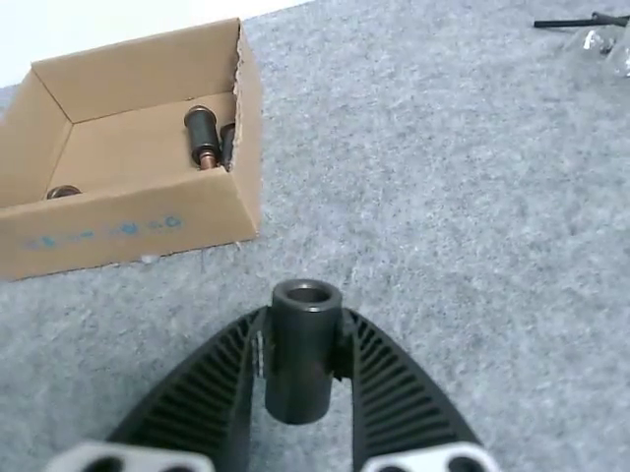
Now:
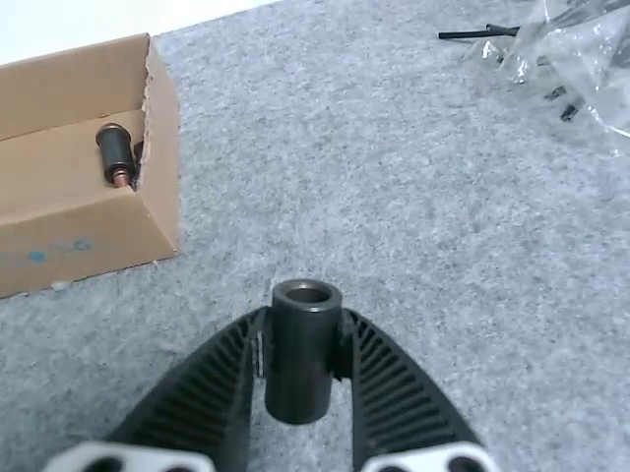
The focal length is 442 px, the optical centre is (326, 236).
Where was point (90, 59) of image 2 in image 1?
[182, 42]
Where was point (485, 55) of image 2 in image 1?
[587, 46]
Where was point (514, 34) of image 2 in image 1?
[623, 24]
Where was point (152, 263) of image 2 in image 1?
[234, 243]
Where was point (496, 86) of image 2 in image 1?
[598, 79]
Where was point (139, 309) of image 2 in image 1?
[221, 287]
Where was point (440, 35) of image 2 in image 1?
[536, 24]
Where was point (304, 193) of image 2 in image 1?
[387, 183]
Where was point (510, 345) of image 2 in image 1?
[610, 358]
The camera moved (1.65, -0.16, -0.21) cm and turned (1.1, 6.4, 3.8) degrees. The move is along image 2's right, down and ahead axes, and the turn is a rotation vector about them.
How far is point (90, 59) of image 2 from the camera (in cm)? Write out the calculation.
In image 1: (182, 42)
Lens distortion: small
With the camera's turn undone = (182, 42) rotated by (-1.1, -6.4, -3.8) degrees = (114, 55)
Disparity in x = 114 - 90 = 24 px
Pixels from centre = 114 - 326 = -212 px
Depth = (focal length · move right - pixels from centre · move ahead) / disparity = (442 · 1.65 - (-212) · (-0.21)) / 24 = (729.3 - 44.52) / 24 = 684.78 / 24 = 28.5 cm
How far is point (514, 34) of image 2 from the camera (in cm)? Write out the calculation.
In image 1: (623, 24)
Lens distortion: small
With the camera's turn undone = (623, 24) rotated by (-1.1, -6.4, -3.8) degrees = (541, 31)
Disparity in x = 541 - 514 = 27 px
Pixels from centre = 541 - 326 = 215 px
Depth = (focal length · move right - pixels from centre · move ahead) / disparity = (442 · 1.65 - 215 · (-0.21)) / 27 = (729.3 - (-45.15)) / 27 = 774.45 / 27 = 28.7 cm
